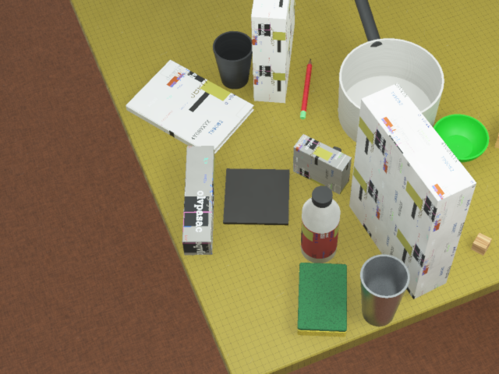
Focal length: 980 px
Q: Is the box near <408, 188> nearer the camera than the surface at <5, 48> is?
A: Yes
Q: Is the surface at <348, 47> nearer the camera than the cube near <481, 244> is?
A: No
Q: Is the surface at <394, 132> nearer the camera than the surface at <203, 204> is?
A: Yes
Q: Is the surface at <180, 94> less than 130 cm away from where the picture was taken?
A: No
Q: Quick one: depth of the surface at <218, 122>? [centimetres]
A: About 167 cm
